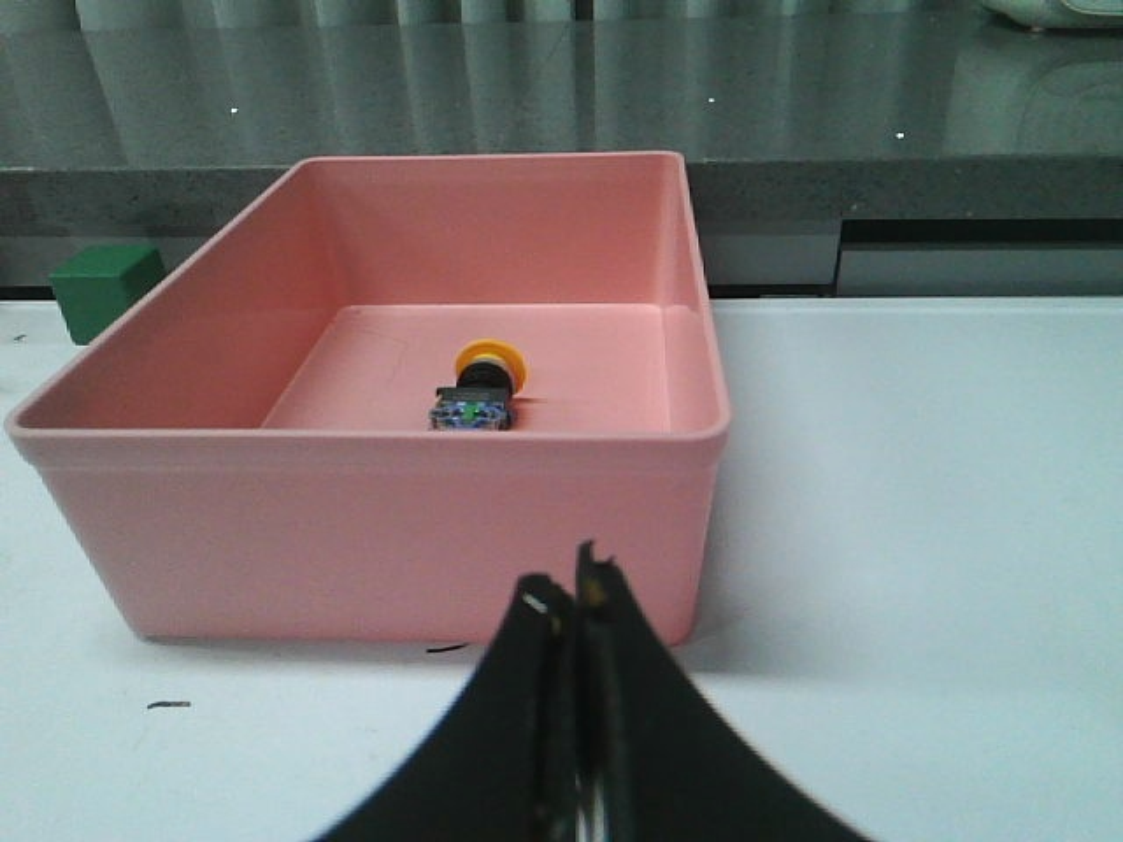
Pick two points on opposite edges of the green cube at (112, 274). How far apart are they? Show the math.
Physical size ≈ 6.6 cm
Edges: (63, 312), (150, 247)
Size in pixels = √((150 − 63)² + (312 − 247)²) = 109 px
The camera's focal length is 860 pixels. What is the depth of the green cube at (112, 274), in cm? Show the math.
Depth = focal length × physical size / size in pixels = 860 × 6.6 / 109 = 52.1 cm
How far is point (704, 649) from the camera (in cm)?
32.1
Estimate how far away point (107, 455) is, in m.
0.281
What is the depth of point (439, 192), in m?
0.541
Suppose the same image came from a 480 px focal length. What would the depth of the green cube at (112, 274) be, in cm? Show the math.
Depth = focal length × physical size / size in pixels = 480 × 6.6 / 109 = 29.1 cm
